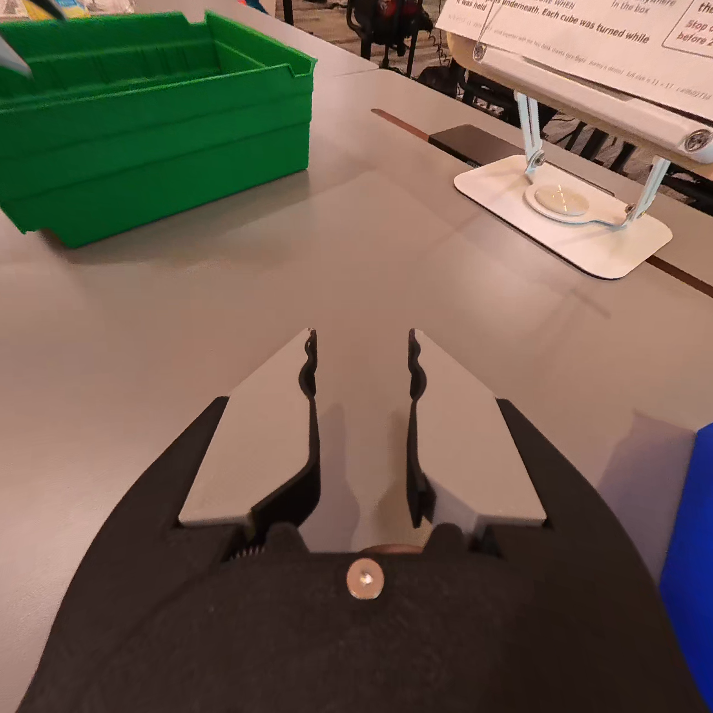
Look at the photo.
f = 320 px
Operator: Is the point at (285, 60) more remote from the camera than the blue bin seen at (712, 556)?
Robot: Yes
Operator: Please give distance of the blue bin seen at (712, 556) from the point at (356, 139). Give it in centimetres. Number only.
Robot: 54.1
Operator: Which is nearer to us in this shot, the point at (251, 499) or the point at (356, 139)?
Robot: point at (251, 499)
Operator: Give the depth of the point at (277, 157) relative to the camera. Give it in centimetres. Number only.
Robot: 35.8
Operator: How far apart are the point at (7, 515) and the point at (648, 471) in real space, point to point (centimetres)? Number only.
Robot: 37.6
